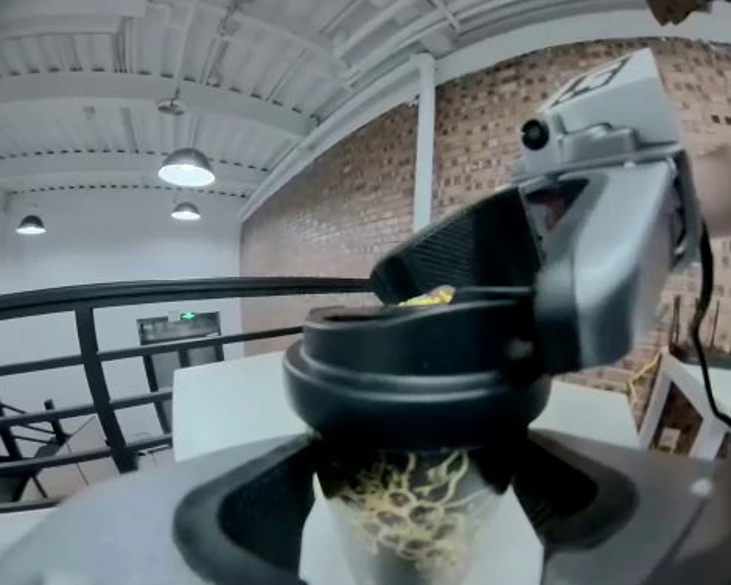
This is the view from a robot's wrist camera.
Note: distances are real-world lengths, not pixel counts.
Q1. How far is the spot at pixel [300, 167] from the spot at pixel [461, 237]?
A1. 3.07 m

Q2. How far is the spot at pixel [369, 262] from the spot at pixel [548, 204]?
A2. 1.69 m

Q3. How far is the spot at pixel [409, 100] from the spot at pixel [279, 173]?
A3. 2.14 m

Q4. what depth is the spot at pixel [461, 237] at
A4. 0.13 m

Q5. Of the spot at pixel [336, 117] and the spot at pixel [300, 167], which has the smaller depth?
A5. the spot at pixel [336, 117]

